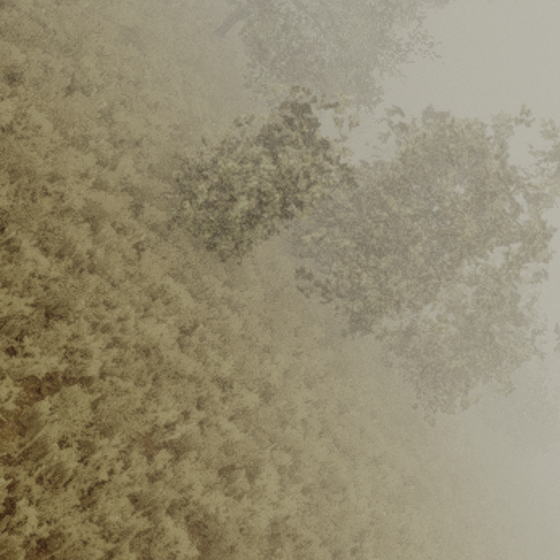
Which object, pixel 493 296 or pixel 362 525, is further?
pixel 493 296

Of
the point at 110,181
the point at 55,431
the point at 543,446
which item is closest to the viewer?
the point at 55,431

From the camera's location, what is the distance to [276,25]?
19.7 metres

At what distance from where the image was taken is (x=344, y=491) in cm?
1037

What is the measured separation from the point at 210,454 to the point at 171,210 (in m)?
4.68

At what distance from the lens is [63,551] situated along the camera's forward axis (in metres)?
5.17

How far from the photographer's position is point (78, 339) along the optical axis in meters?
6.98

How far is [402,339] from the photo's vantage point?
16.1 metres

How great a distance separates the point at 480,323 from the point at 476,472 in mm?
8822

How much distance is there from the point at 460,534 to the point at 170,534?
10.9 m

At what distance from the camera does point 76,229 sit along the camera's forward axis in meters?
8.09

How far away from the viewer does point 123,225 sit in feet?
31.5

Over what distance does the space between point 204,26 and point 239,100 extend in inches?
133

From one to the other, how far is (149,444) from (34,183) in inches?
150

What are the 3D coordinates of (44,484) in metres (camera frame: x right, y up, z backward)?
(-2.38, -2.14, -5.66)

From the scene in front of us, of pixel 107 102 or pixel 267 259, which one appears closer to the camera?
pixel 107 102

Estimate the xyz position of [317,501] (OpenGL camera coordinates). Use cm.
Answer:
(68, -387, -879)

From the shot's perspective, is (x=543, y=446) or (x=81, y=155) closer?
(x=81, y=155)

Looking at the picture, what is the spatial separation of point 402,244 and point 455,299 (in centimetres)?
322

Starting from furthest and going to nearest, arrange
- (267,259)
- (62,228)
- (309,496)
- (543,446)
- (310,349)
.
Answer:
(543,446) → (267,259) → (310,349) → (309,496) → (62,228)

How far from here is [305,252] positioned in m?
13.8

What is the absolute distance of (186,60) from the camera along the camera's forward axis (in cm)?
1779
